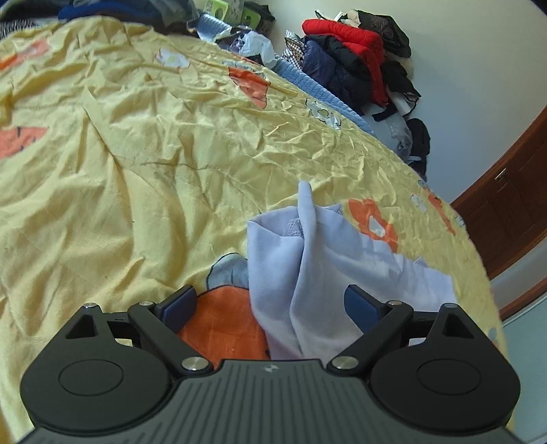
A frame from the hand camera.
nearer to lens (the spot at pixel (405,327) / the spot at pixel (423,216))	the spot at pixel (405,327)
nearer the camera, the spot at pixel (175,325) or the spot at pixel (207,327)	the spot at pixel (175,325)
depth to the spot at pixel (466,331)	0.062 m
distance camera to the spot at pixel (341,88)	1.210 m
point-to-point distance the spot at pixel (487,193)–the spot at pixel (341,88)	1.479 m
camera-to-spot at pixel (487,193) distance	1.506 m
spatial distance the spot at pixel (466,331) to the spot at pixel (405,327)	0.023 m
